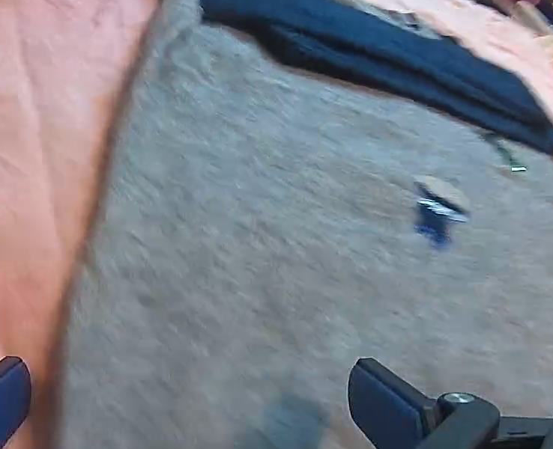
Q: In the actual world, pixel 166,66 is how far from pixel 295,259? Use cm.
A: 13.3
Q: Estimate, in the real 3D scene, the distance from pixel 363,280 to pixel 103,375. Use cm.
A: 11.6
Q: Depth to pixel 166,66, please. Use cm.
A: 28.2
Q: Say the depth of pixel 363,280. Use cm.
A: 22.5
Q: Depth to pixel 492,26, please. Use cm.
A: 78.5
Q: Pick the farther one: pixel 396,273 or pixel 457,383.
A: pixel 396,273
